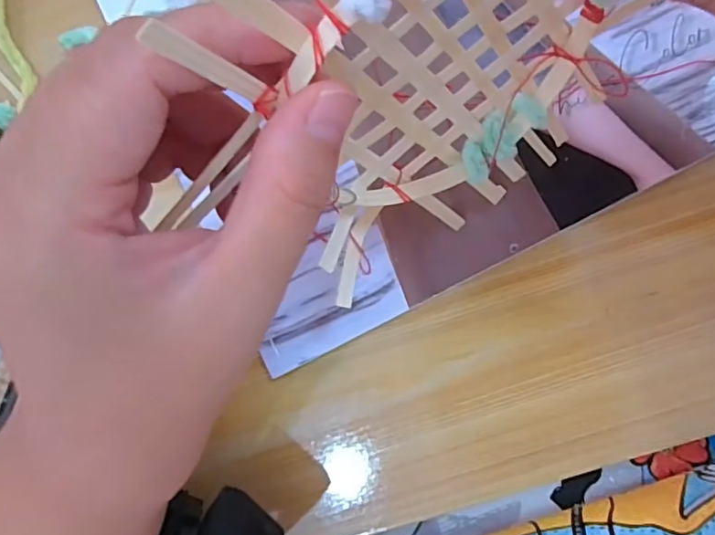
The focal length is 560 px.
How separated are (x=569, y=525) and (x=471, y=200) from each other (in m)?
0.136

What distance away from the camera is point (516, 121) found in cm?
19.6

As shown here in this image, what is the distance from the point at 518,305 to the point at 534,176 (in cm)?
5.7

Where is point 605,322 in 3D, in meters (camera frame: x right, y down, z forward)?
(0.108, 0.023, 0.237)

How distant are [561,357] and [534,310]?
0.076 ft

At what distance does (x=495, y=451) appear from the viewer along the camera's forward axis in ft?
0.815

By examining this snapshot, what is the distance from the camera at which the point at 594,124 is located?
230mm

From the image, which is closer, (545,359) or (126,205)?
(126,205)

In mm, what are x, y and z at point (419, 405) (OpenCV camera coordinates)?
(29, 61, 257)

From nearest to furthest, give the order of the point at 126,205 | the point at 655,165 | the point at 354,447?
the point at 126,205 < the point at 655,165 < the point at 354,447

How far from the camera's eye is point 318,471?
0.268 meters

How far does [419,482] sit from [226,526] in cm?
8.3

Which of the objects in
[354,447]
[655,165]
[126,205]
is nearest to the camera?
[126,205]

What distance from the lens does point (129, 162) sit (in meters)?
0.116

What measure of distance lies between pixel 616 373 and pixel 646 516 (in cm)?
5.5

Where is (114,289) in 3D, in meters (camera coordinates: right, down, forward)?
(-0.050, 0.004, 0.124)

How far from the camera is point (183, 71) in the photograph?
11.5 cm

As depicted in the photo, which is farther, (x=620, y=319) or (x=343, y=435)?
(x=343, y=435)

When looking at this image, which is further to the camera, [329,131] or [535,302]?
[535,302]

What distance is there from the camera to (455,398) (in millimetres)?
252

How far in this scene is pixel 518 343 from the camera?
0.246 m

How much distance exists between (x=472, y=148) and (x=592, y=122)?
0.070 meters

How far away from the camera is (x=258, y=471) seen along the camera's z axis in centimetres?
26.9
